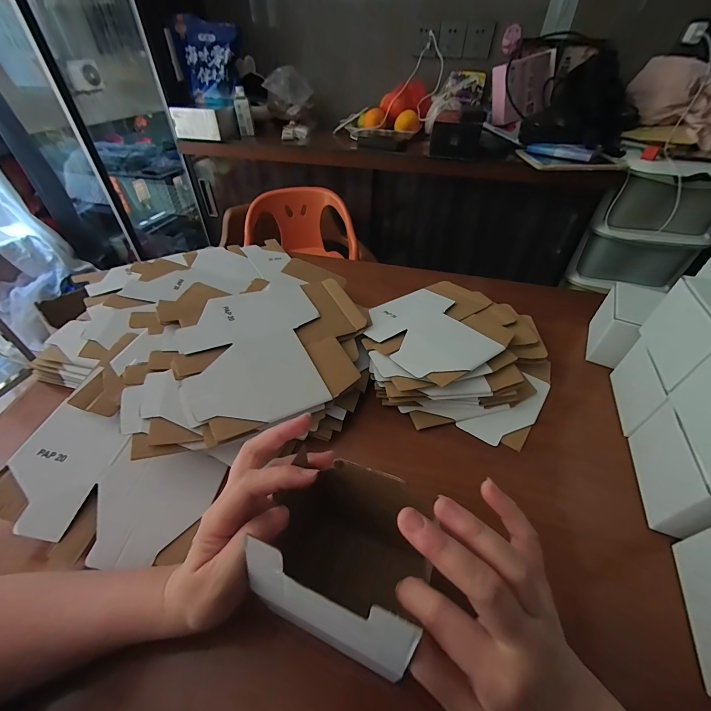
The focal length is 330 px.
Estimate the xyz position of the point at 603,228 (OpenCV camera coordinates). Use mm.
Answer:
(765, -392, 1003)

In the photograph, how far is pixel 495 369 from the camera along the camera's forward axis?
427mm

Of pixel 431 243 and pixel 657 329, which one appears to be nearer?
pixel 657 329

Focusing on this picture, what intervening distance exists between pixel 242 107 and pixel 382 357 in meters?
1.136

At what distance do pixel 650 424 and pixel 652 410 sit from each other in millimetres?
16

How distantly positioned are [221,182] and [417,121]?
29.85 inches

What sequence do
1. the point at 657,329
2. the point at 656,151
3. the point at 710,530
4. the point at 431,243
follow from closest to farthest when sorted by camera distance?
the point at 710,530 → the point at 657,329 → the point at 656,151 → the point at 431,243

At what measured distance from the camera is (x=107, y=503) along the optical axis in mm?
326

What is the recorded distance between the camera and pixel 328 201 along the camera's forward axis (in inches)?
41.14

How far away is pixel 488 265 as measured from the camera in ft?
3.831

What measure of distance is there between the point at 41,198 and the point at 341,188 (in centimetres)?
146.2

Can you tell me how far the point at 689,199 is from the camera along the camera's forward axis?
0.923 m

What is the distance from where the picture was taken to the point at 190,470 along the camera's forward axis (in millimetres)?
359

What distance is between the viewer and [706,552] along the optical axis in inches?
10.99

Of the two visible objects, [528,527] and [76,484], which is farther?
[76,484]

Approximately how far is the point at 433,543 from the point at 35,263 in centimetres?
221.2

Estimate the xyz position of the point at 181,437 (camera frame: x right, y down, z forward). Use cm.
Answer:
(-18.0, 8.5, 33.6)

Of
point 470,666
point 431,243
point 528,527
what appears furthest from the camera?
point 431,243

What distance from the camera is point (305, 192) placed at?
3.421ft

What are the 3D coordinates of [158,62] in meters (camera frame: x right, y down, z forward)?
(-0.613, -0.911, 1.013)

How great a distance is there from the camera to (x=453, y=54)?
41.88 inches

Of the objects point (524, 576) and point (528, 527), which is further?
point (528, 527)

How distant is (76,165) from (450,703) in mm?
2455
